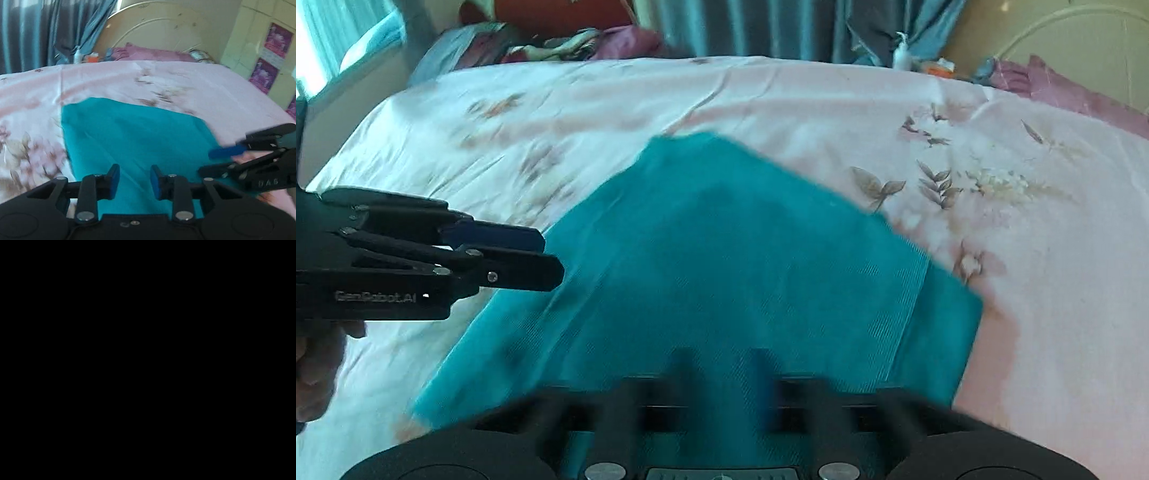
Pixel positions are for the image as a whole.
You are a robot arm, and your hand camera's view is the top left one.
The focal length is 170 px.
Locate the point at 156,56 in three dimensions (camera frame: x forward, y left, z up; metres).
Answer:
(1.600, -0.092, 0.636)

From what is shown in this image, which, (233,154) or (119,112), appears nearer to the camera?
(233,154)

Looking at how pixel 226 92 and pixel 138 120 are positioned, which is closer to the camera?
pixel 138 120

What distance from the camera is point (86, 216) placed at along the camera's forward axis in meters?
0.057

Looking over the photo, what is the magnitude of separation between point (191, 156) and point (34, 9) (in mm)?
1461

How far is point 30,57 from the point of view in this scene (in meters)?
1.098

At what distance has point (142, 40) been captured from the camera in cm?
159.8

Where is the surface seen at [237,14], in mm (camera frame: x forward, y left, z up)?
(1992, -1429, 1674)

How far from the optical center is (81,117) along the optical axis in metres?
0.265

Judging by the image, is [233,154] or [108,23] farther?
[108,23]

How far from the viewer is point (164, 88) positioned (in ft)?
1.519

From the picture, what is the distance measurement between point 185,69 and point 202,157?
0.469 m

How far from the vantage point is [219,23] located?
195.5 centimetres

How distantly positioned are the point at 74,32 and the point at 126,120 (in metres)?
1.334

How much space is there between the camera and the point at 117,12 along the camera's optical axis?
1.290 metres

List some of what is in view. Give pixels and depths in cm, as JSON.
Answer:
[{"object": "teal garment", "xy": [134, 133], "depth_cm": 26.7}, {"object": "cream headboard", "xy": [157, 27], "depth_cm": 158.8}, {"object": "pink floral bedsheet", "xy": [16, 101], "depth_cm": 26.6}]

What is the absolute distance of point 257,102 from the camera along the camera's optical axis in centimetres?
60.0

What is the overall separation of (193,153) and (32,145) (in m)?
0.257
